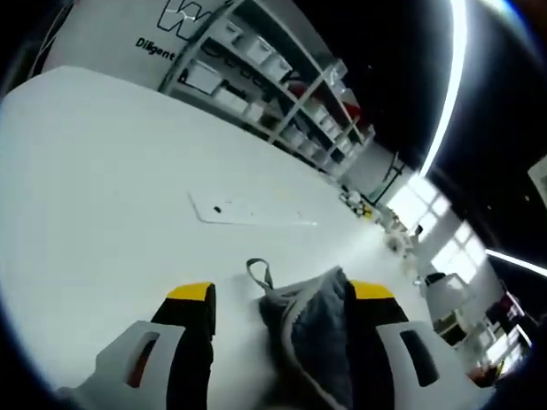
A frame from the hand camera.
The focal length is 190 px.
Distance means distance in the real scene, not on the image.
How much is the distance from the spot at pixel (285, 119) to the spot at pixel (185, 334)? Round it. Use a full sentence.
From the spot at pixel (285, 119) to the spot at pixel (185, 334) it is 2.54 m.
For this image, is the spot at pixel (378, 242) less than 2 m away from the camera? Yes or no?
yes
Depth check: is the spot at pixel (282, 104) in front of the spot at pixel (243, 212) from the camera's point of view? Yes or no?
no
